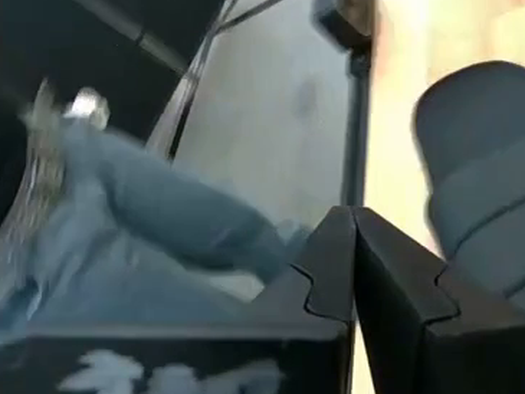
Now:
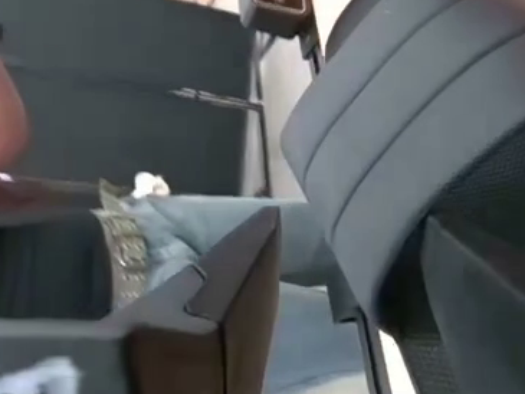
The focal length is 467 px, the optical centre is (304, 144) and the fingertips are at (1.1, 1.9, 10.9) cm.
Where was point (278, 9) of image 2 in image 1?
[352, 24]
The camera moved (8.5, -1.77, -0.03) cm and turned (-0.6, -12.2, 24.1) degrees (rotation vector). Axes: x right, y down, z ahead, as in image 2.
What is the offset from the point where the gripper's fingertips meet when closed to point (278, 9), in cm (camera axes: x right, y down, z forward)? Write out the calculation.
Match in image 1: (352, 24)
Lens distortion: small
With the camera's turn undone = (352, 24) rotated by (0.6, 12.2, -24.1) degrees = (396, -16)
Parallax in x = 396 - 278 = 118 px
Pixels from centre = 396 - 304 = 92 px
Depth = (focal length × move right - pixels from centre × move ahead) / parallax = (467 × 8.5 - 92 × (-0.03)) / 118 = (3969.5 - (-2.76)) / 118 = 3972.26 / 118 = 33.7 cm
Right of the camera = (x - centre x) × depth / focal length = (278 - 304) × 33.7 / 467 = -1.9 cm
Down from the camera = (y - centre y) × depth / focal length = (9 - 144) × 33.7 / 467 = -9.7 cm
From the fingertips = (right, down, depth) - fingertips = (-1.9, -9.7, 33.7) - (1.1, 1.9, 10.9) = (-3.0, -11.6, 22.8) cm
Between the fingers? no
